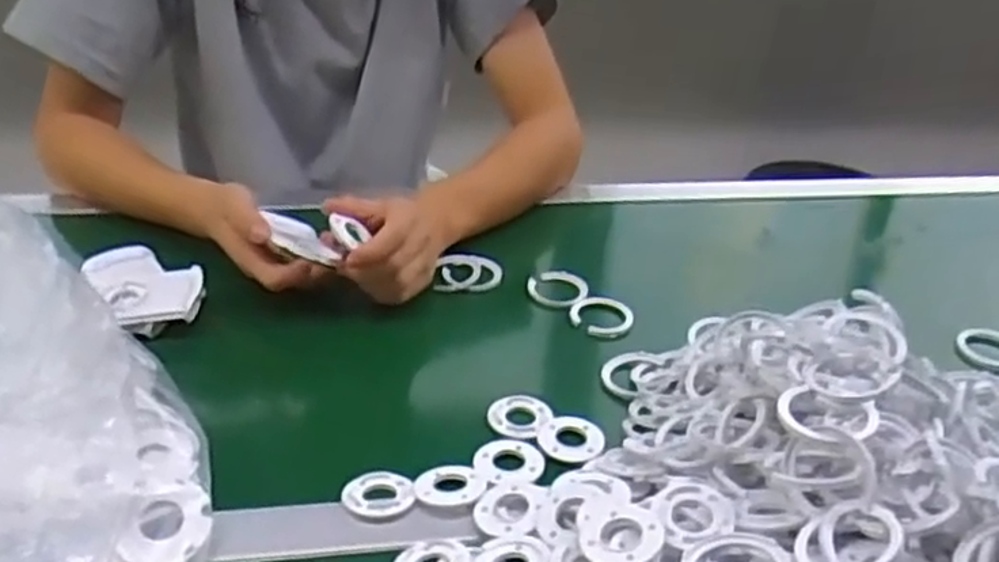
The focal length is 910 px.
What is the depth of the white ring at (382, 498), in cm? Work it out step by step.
Edges: (340, 501), (413, 488)
True size ≈ 4.6 cm
Size in the image = √((413 − 340)² + (501 − 488)²) = 74 px
Depth = focal length × true size ÷ size in the image = 910 × 4.6 ÷ 74 = 56.6 cm
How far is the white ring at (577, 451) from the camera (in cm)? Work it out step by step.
Edges: (536, 439), (605, 439)
True size ≈ 4.6 cm
Size in the image = 605 − 536 = 69 px
Depth = focal length × true size ÷ size in the image = 910 × 4.6 ÷ 69 = 60.7 cm
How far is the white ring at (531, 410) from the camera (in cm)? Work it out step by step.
Edges: (486, 417), (553, 417)
True size ≈ 4.7 cm
Size in the image = 553 − 486 = 67 px
Depth = focal length × true size ÷ size in the image = 910 × 4.7 ÷ 67 = 63.8 cm
